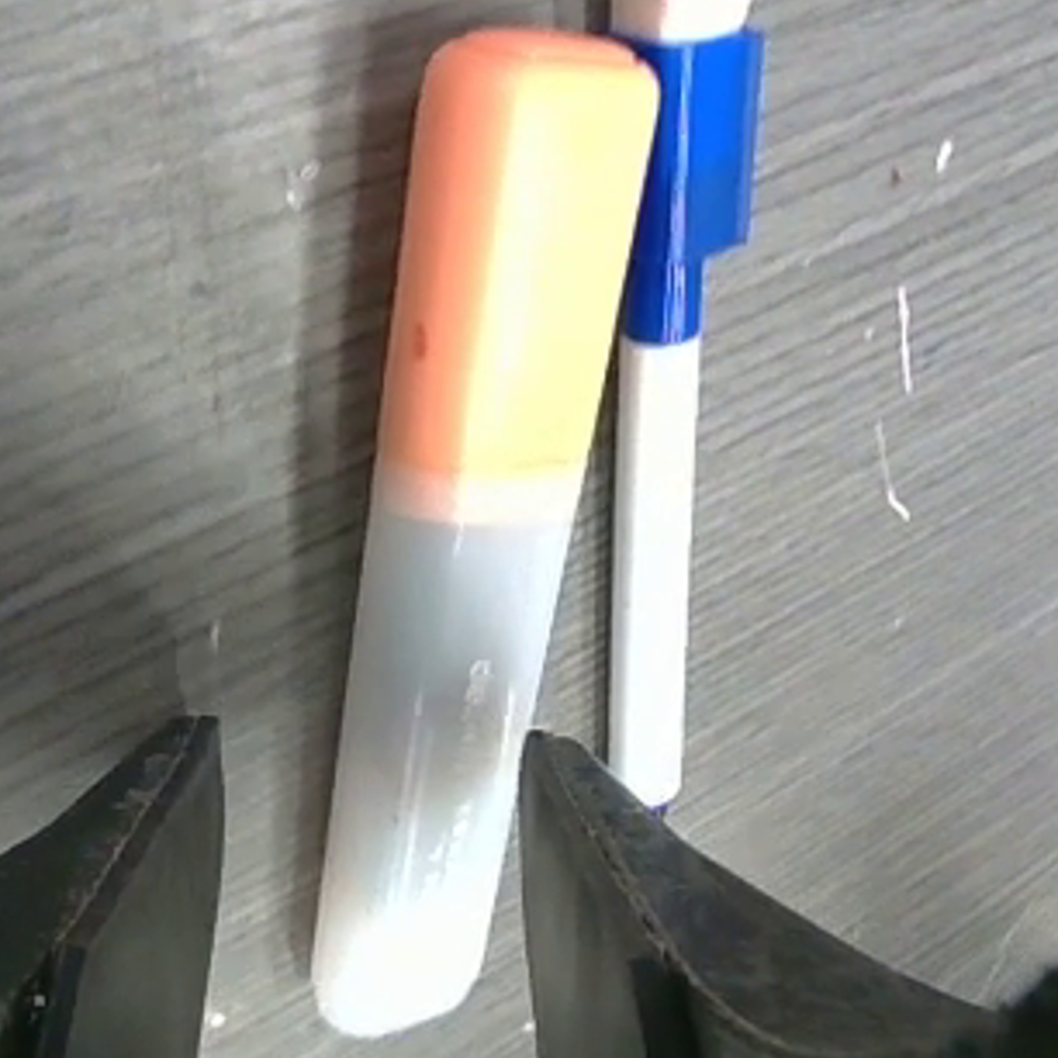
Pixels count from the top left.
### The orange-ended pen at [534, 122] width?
Best guess: 2.1 cm.

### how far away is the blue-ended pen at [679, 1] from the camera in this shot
Close to 12.9 cm.

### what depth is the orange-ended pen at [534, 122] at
Roughly 12.0 cm from the viewpoint.

